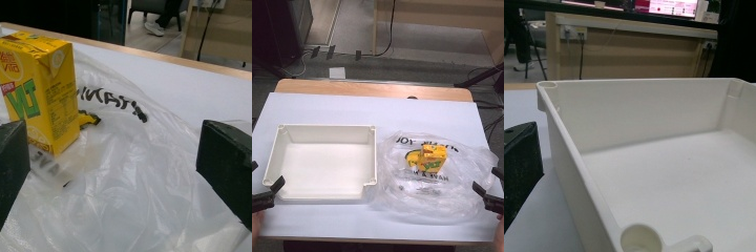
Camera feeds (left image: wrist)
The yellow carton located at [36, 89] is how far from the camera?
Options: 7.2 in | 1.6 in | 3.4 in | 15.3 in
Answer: 7.2 in
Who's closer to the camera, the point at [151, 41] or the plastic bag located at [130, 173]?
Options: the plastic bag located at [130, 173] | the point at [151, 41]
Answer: the plastic bag located at [130, 173]
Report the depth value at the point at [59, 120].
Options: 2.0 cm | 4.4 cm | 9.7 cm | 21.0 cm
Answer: 21.0 cm
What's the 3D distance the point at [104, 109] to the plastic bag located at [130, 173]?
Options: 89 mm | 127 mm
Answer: 89 mm
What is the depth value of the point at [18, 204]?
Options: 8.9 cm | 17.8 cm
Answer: 17.8 cm
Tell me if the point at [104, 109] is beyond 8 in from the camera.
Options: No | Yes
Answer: Yes
